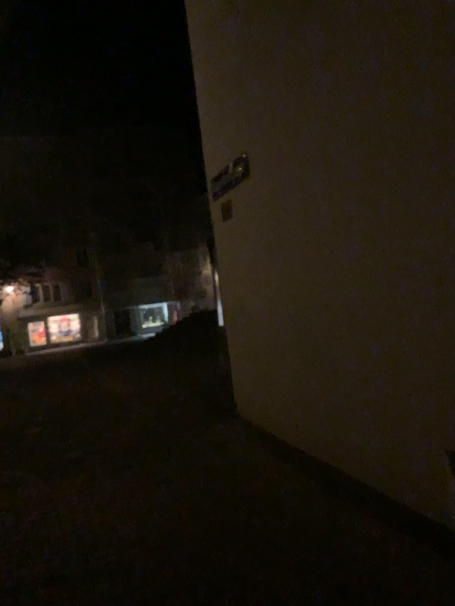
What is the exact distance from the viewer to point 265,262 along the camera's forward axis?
412 centimetres

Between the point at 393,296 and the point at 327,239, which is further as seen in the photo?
the point at 327,239

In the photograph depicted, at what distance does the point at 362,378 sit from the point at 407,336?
1.71 ft

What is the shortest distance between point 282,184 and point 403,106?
4.29ft

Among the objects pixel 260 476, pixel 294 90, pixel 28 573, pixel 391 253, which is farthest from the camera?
pixel 260 476

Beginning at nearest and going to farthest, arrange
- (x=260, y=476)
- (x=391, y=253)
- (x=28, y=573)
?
(x=391, y=253) → (x=28, y=573) → (x=260, y=476)

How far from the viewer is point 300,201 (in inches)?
137

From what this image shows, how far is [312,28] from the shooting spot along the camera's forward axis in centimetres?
310

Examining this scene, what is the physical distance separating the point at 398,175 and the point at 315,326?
1.27m

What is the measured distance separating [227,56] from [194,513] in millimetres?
3595

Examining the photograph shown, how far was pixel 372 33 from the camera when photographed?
262 centimetres

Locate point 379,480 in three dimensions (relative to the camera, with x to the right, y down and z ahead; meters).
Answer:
(0.90, 1.08, 3.01)

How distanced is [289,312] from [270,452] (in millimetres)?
1320

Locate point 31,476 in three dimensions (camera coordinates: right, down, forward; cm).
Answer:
(-179, 164, 468)

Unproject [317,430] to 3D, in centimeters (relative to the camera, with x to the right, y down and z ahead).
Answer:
(65, 96, 364)

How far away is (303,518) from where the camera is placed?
3143 mm

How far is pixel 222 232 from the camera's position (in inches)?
192

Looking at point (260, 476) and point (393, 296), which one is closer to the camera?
point (393, 296)

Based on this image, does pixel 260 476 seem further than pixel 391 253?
Yes

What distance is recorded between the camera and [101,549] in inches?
124

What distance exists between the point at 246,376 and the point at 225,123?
7.62 feet

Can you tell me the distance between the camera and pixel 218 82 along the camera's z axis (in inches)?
182

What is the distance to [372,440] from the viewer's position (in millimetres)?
3039
